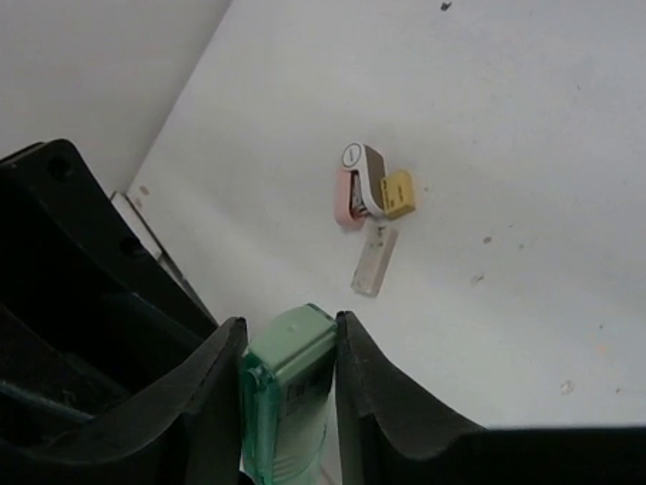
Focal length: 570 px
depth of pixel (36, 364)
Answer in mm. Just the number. 140
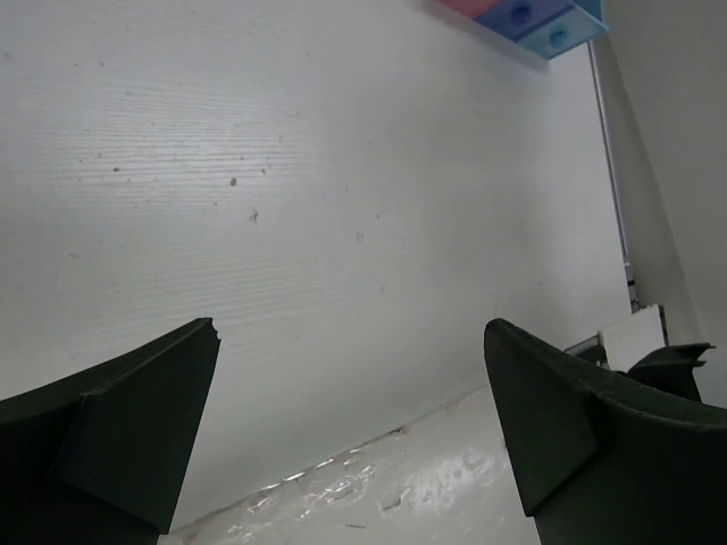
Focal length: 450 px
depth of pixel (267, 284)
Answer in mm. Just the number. 307
